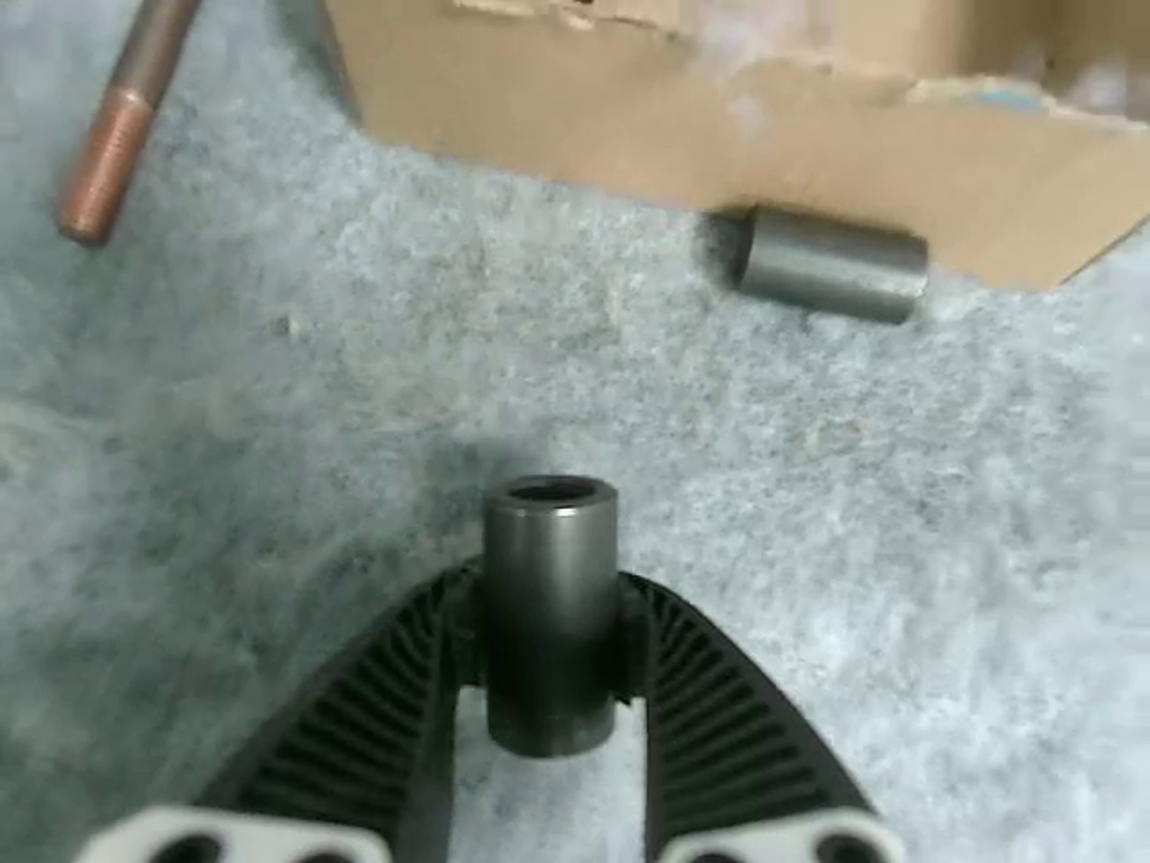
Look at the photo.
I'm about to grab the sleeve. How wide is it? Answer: 19 millimetres.
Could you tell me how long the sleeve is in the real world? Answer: 39 millimetres.
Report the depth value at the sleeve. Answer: 106 millimetres.
